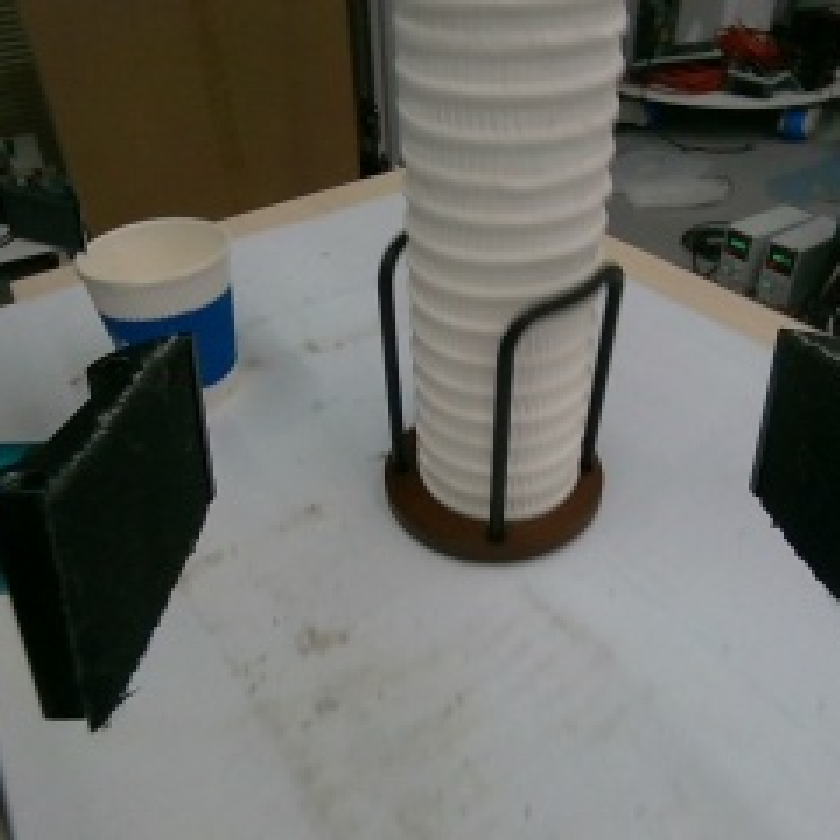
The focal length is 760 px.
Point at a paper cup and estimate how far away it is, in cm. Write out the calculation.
Position in the image: (183, 306)
Edges: (99, 312), (232, 302)
Span in pixels = √((232 − 99)² + (312 − 302)²) = 133 px
True span ≈ 6.7 cm
Depth = focal length × true span ÷ span in pixels = 760 × 6.7 ÷ 133 = 38.3 cm
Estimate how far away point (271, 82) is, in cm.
187.9
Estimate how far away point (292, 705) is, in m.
0.290
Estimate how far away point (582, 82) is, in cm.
23.7
